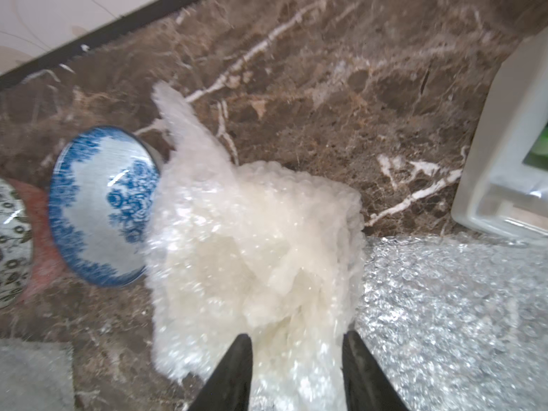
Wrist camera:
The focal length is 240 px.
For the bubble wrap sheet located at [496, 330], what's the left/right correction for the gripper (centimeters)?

14 cm to the right

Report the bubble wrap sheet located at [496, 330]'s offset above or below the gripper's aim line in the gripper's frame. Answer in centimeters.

6 cm down

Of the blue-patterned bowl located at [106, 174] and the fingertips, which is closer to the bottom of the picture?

the fingertips

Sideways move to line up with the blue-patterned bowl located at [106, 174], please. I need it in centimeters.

18 cm to the left

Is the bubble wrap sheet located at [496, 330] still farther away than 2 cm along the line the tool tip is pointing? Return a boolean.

true

